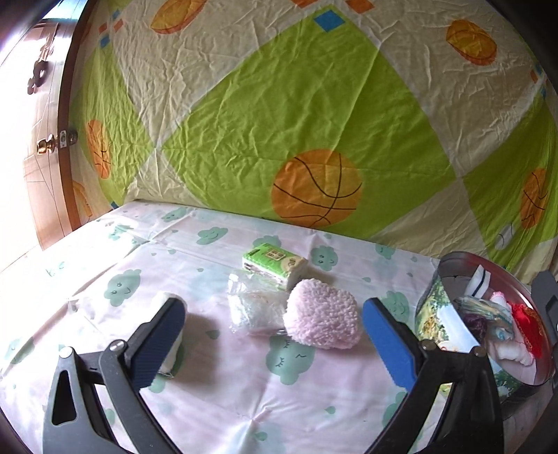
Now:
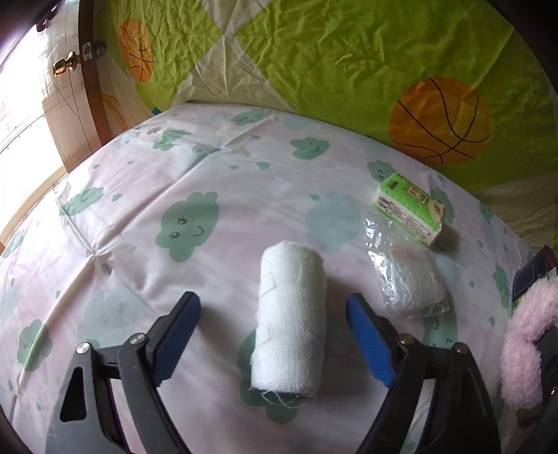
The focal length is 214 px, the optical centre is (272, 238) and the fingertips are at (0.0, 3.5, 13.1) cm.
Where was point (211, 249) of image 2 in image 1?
[133, 300]
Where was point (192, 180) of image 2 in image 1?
[128, 261]
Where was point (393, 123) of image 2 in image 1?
[275, 202]
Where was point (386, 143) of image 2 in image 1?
[276, 220]
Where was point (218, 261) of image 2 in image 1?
[135, 306]
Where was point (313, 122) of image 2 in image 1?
[220, 213]
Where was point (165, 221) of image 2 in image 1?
[109, 284]
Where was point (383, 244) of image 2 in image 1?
[237, 292]
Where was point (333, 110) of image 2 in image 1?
[232, 202]
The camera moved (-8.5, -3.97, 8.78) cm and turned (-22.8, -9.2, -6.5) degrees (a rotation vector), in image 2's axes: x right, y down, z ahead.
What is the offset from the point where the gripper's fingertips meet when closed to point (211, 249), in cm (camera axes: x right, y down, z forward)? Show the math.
Same point in image 1: (133, 300)
Lens distortion: too large to triangulate
Estimated depth ≈ 14.2 cm
Right of the camera ≈ -4.2 cm
Down from the camera ≈ 0.7 cm
Offset = (right, down, depth) - fingertips = (-4.2, 0.7, 14.2) - (0.0, 3.5, 13.1) = (-4.2, -2.8, 1.1) cm
Is that point where the fingertips would close? no
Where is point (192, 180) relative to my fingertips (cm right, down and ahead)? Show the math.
Same point in image 1: (128, 261)
Lens distortion: too large to triangulate
Estimated depth ≈ 18.5 cm
Right of the camera ≈ -7.5 cm
Down from the camera ≈ -5.4 cm
Offset = (right, down, depth) - fingertips = (-7.5, -5.4, 18.5) - (0.0, 3.5, 13.1) = (-7.5, -8.9, 5.4) cm
Is that point where the fingertips would close? no
